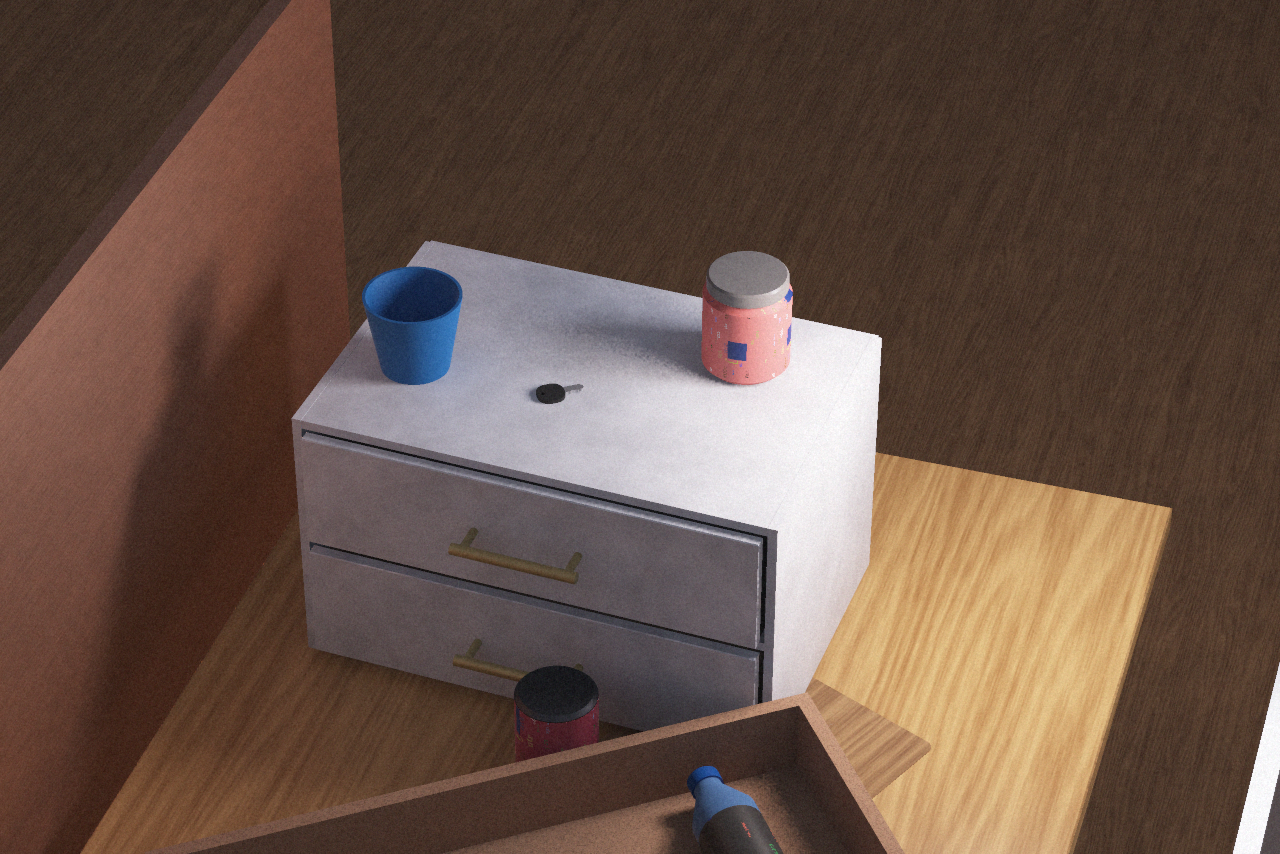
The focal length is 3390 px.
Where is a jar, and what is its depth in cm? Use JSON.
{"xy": [746, 318], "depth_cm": 299.9}
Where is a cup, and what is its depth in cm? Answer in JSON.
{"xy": [413, 322], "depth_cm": 299.4}
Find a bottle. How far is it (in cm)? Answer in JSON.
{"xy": [727, 817], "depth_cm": 289.8}
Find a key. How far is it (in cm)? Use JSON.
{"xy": [555, 392], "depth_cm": 303.4}
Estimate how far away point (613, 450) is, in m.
2.97
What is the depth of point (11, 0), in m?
5.56
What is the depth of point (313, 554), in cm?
308.0
